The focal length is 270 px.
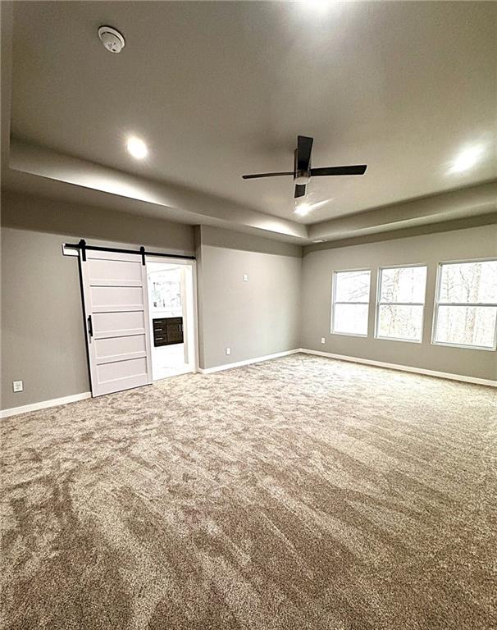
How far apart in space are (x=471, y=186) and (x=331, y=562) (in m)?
4.76

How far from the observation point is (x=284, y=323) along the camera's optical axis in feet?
21.0

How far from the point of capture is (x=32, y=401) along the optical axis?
11.0 ft

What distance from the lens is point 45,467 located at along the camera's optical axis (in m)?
2.27

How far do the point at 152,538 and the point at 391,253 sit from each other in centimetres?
549

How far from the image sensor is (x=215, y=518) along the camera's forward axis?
1.75 m

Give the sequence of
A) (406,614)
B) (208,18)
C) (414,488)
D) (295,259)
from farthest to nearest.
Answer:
(295,259)
(414,488)
(208,18)
(406,614)

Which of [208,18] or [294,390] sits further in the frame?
[294,390]

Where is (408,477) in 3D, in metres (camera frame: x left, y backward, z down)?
(-1.28, -2.14, 1.30)

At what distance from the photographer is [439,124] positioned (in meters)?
2.40

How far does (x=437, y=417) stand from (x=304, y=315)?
386cm

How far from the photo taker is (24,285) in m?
3.27

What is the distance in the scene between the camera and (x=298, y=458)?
239cm

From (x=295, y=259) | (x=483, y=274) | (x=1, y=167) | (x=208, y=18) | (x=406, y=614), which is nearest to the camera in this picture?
(x=406, y=614)

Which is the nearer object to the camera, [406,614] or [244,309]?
[406,614]

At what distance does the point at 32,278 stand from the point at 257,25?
3.48 meters

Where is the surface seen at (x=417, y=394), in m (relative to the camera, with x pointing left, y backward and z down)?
(-2.47, -3.91, 1.16)

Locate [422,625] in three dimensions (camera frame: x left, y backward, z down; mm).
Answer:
(-759, -1168, 1353)

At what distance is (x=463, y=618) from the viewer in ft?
3.92

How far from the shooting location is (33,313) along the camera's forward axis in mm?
3334

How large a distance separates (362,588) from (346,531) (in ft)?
1.10

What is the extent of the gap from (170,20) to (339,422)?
3.58m
